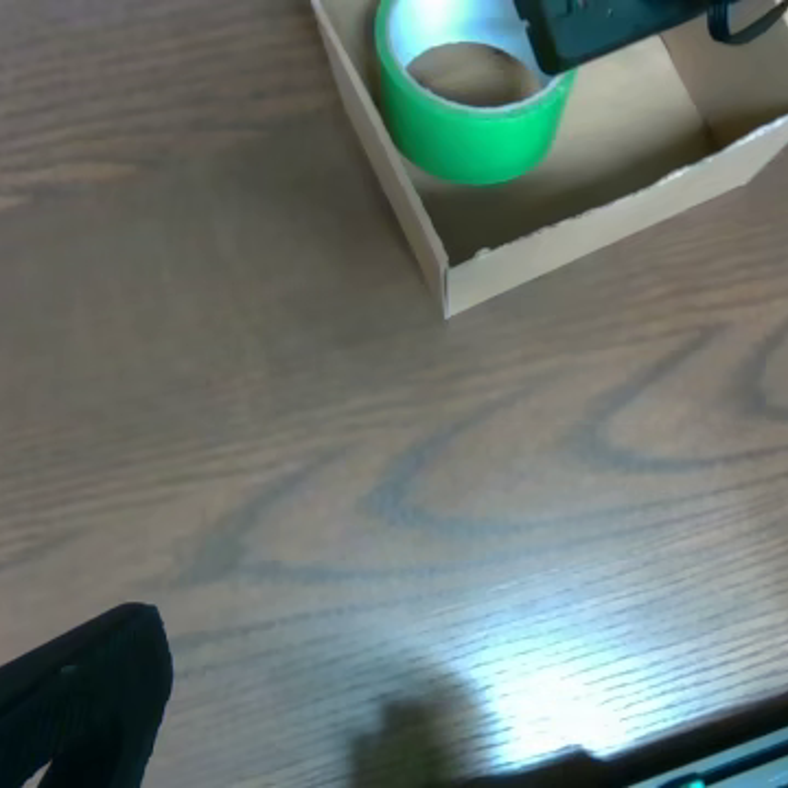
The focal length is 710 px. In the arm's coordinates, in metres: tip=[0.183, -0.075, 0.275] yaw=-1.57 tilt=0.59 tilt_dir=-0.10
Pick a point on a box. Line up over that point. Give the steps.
Box: at (688, 110)
Where the gripper would land: (452, 529)
Error right in the image ≈ 0.133 m
Error up in the image ≈ 0.240 m
Image right, in the arm's axes = (cos(yaw), sin(yaw)) = (cos(-1.57), sin(-1.57)) = (0.001, -1.000)
Image up, in the arm's axes = (-sin(yaw), cos(yaw)) = (1.000, 0.001)
Move = error right × image right + error up × image up = 0.133 × (0.001, -1.000) + 0.240 × (1.000, 0.001) = (0.240, -0.133) m
Target = tip + move = (0.183, -0.075) + (0.240, -0.133) = (0.423, -0.208) m
Distance to move = √(0.240² + (-0.133)²) = 0.274 m
Lined up before the move (within 0.02 m)? 0.274 ≥ 0.02, so no
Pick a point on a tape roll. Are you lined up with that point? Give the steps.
Tape roll: at (478, 145)
Where the gripper would land: (452, 529)
Error right in the image ≈ 0.008 m
Error up in the image ≈ 0.179 m
Image right, in the arm's axes = (cos(yaw), sin(yaw)) = (cos(-1.57), sin(-1.57)) = (0.001, -1.000)
Image up, in the arm's axes = (-sin(yaw), cos(yaw)) = (1.000, 0.001)
Move = error right × image right + error up × image up = 0.008 × (0.001, -1.000) + 0.179 × (1.000, 0.001) = (0.179, -0.008) m
Target = tip + move = (0.183, -0.075) + (0.179, -0.008) = (0.362, -0.083) m
Distance to move = √(0.179² + (-0.008)²) = 0.179 m
Lined up (within 0.02 m)? 0.179 ≥ 0.02, so no
